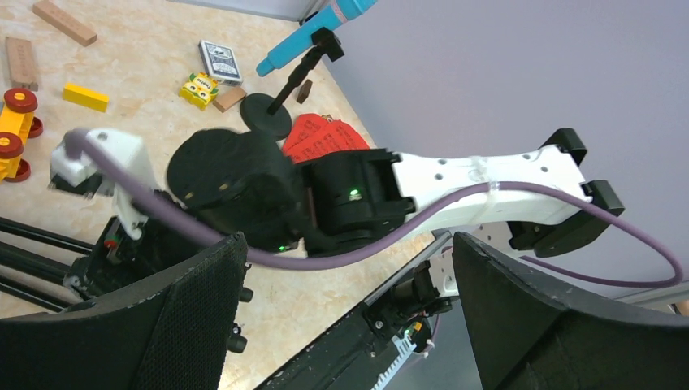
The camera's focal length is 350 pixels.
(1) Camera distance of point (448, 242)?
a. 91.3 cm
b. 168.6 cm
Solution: a
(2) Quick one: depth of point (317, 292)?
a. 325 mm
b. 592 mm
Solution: b
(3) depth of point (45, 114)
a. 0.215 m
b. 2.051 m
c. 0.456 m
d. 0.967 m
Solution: c
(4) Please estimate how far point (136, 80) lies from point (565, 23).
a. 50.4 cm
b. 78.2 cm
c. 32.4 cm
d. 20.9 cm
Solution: b
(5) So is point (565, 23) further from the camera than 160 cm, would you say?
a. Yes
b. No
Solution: b
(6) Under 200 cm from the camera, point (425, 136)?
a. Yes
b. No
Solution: a
